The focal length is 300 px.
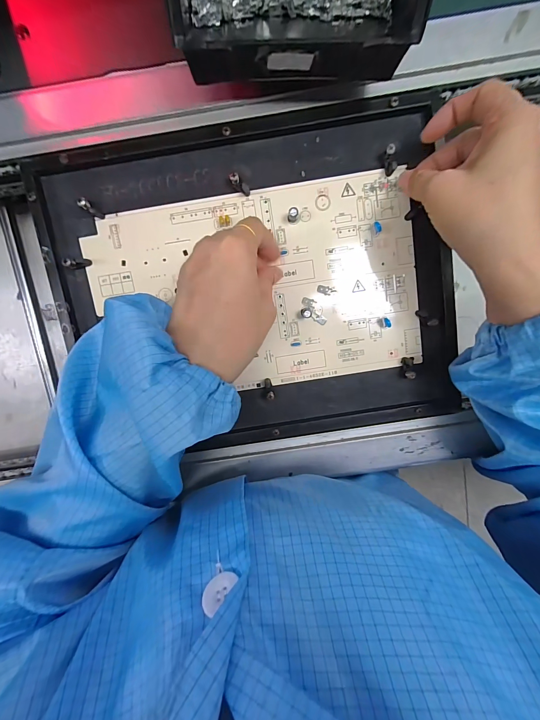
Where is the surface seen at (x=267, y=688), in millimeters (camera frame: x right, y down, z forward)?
(-1, 131, 119)

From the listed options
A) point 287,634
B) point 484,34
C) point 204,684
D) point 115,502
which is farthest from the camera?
point 484,34

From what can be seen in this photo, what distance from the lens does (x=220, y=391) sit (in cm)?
18.0

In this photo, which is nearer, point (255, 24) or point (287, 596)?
point (287, 596)

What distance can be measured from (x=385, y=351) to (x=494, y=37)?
0.846 feet

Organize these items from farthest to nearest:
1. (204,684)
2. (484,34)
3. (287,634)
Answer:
1. (484,34)
2. (287,634)
3. (204,684)

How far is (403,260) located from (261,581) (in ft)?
0.87

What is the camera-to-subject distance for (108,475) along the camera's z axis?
0.626ft

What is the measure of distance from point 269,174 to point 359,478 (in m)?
0.29

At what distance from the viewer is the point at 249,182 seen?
0.26 meters

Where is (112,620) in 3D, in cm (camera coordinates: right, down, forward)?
(-9.0, 14.9, 17.1)

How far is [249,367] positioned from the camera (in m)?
0.29

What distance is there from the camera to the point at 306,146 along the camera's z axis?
0.836 feet

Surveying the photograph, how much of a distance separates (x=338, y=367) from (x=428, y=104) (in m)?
0.23

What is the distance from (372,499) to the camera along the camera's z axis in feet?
0.67

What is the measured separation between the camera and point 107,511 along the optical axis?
7.68 inches

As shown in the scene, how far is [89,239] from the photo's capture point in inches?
10.52

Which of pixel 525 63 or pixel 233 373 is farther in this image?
pixel 525 63

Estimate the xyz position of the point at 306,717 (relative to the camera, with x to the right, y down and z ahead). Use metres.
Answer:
(0.014, 0.136, 0.114)

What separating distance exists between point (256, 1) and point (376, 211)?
166 mm

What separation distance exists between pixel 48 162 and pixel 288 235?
20.7cm

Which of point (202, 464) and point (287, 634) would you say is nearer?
point (287, 634)

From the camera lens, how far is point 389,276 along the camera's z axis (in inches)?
10.70
